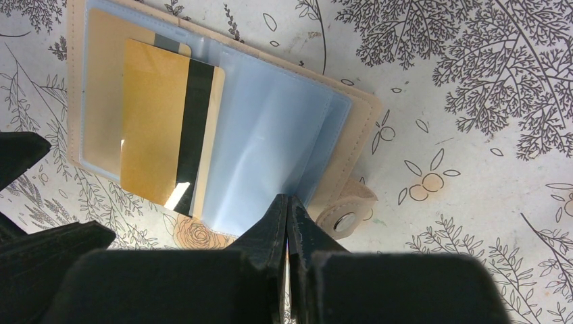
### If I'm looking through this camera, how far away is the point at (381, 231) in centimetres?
15.0 cm

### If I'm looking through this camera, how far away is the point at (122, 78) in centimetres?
14.7 cm

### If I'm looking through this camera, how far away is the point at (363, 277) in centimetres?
3.1 cm

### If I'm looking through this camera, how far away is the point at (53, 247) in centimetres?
9.4 cm

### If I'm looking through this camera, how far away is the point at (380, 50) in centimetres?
12.2 cm

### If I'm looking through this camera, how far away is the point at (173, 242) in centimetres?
19.0 cm

